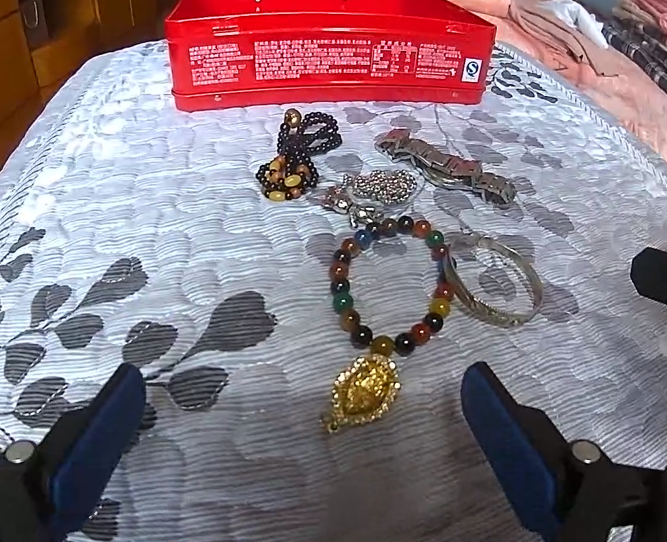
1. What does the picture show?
Several pieces of jewellery lie on a pale, leaf-patterned quilted cover in front of a red box, with gripper fingers at the near edge.
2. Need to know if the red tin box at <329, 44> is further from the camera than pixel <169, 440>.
yes
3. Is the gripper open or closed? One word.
Open
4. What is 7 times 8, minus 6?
50
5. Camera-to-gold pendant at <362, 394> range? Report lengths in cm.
approx. 12.7 centimetres
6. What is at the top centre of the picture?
A red box
